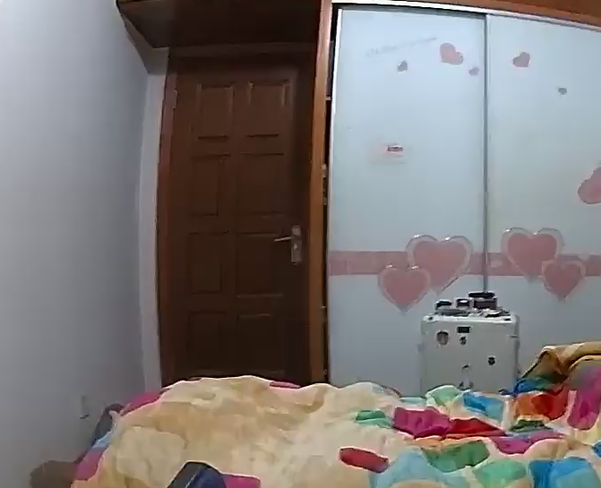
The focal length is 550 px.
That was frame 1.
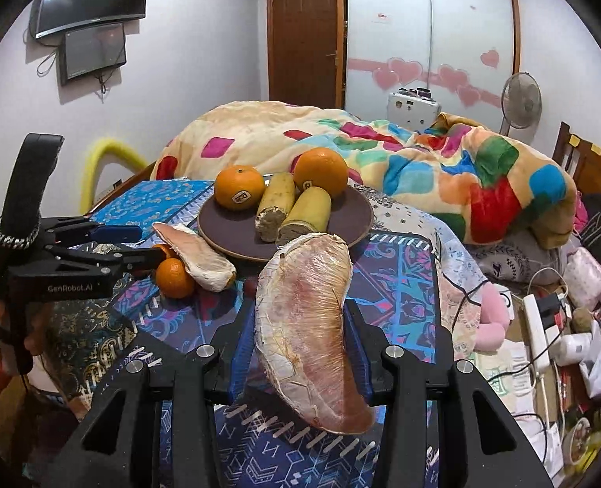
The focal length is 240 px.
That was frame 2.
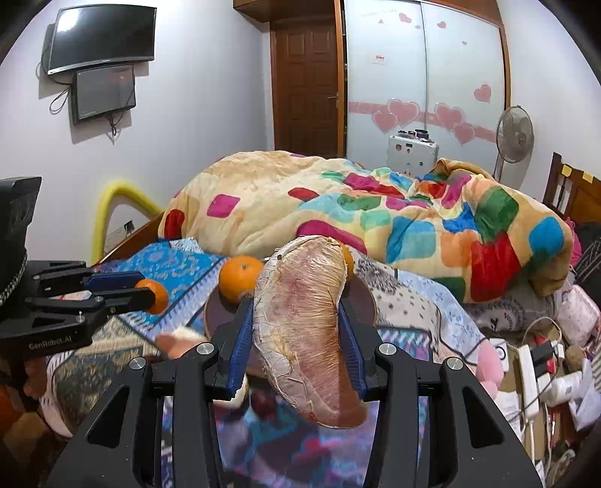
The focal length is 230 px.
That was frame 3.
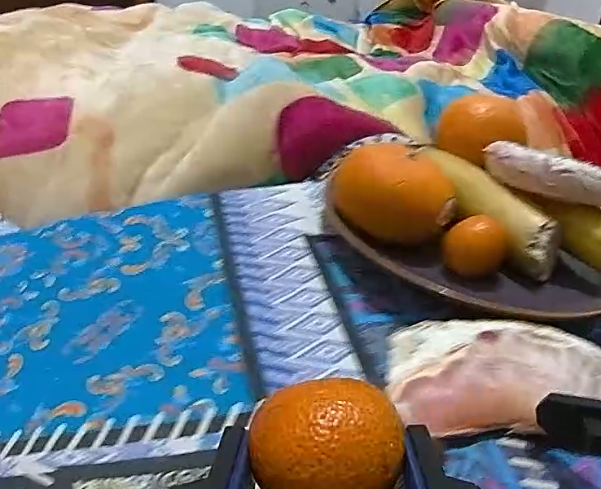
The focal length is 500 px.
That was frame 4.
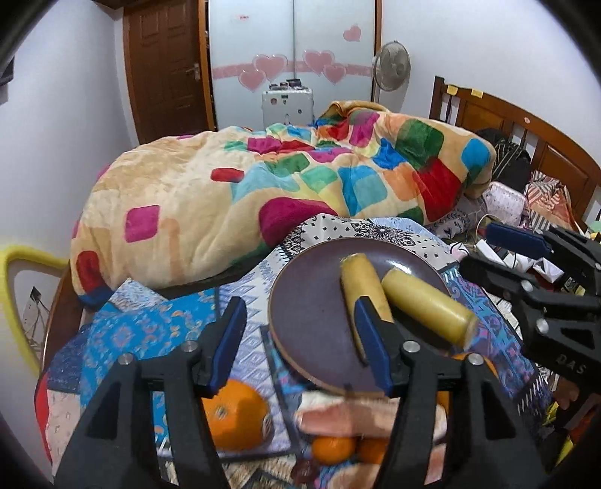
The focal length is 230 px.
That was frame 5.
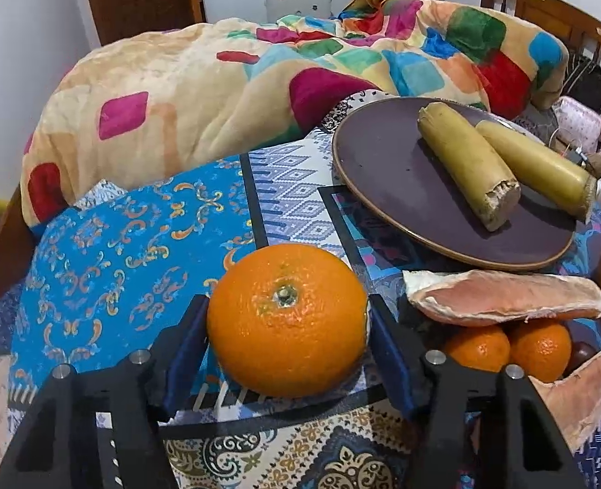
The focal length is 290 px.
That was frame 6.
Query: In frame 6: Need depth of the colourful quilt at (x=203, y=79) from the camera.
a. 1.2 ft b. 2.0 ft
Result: a
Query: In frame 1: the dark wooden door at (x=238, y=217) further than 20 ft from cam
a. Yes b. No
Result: b
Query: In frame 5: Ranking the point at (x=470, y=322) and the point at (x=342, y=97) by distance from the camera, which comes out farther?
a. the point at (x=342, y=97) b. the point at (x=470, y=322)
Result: a
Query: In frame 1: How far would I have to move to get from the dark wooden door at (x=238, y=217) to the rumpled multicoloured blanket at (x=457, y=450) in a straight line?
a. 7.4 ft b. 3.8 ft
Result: a
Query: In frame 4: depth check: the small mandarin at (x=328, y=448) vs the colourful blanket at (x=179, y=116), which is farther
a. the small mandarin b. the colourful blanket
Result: b
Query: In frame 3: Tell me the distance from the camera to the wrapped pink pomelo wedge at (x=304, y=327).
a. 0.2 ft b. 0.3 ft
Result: b
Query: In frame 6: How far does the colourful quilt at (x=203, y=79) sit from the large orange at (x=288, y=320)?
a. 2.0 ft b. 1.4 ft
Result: b
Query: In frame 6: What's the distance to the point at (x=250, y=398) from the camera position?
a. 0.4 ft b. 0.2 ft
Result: a
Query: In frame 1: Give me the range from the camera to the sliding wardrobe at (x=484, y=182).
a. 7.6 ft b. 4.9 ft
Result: a
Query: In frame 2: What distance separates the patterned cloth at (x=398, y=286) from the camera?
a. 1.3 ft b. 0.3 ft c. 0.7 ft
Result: c
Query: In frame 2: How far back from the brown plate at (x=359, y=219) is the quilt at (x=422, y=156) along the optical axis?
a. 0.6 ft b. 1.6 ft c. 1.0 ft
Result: c
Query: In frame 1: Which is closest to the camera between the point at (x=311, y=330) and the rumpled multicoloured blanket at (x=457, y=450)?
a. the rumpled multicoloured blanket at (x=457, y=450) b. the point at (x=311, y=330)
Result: a
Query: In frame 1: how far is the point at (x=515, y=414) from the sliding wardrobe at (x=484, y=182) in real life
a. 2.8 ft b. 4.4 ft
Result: b
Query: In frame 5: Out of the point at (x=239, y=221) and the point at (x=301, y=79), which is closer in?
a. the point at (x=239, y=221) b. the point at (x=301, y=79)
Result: a
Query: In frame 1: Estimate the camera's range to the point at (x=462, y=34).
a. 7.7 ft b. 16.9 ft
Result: a
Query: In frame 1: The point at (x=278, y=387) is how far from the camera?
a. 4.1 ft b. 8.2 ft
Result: a
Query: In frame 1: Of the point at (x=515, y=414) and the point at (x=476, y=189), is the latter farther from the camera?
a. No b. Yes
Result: b
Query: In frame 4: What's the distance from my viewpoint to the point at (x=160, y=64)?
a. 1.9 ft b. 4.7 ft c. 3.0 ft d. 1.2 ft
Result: a
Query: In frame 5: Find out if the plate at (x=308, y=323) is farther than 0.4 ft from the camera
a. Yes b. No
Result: a
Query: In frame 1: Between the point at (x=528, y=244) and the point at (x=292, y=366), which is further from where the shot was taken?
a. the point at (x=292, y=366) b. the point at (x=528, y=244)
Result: a
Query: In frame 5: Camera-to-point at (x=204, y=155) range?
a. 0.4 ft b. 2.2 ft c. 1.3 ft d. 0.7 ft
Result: b
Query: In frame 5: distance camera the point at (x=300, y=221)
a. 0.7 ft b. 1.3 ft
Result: b
